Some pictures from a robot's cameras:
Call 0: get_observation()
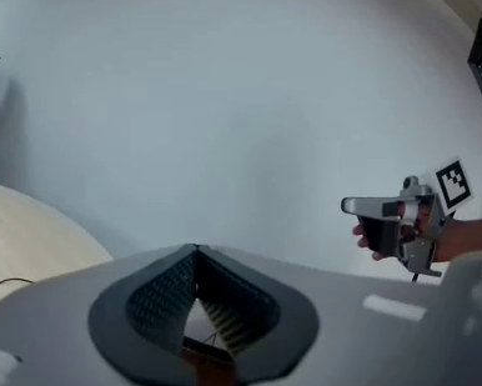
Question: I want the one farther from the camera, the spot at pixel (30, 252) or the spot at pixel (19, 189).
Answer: The spot at pixel (19, 189)

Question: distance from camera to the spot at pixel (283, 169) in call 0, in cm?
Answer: ~80.5 cm

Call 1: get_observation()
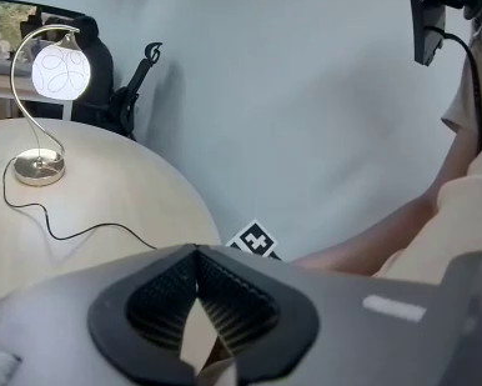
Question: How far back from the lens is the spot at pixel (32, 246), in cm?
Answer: ~23.9 cm

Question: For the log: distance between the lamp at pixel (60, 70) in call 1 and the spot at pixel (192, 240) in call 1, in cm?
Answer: ~53.0 cm

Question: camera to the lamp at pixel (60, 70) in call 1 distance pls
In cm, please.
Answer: ~20.2 cm

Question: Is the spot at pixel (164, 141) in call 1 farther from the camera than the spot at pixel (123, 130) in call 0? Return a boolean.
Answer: True

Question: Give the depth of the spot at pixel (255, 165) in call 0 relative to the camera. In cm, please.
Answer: ~79.4 cm

